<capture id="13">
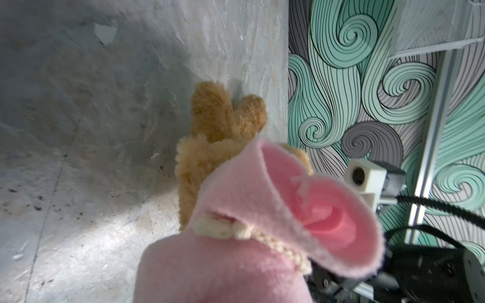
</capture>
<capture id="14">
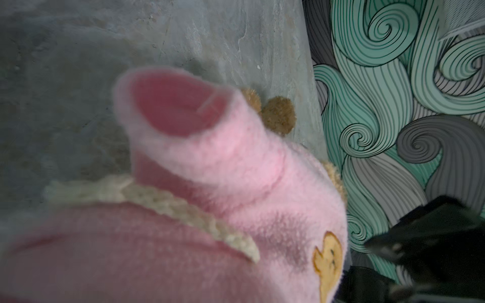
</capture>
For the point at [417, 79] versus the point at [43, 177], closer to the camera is the point at [43, 177].
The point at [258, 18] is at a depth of 36.1 centimetres.
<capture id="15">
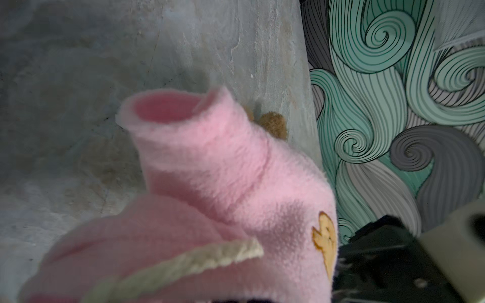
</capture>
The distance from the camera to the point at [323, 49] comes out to 58.5 centimetres.
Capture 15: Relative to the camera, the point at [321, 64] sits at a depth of 60.2 centimetres.
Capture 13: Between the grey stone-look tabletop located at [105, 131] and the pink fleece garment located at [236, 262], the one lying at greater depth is the grey stone-look tabletop.
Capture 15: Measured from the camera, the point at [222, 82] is 28.8 centimetres away.
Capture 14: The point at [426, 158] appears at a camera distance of 49.9 centimetres.
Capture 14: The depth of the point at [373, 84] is 53.6 centimetres.
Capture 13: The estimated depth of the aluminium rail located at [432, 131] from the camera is 49.0 centimetres.
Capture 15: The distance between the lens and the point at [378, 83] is 51.8 centimetres.
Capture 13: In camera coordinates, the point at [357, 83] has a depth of 57.1 centimetres.
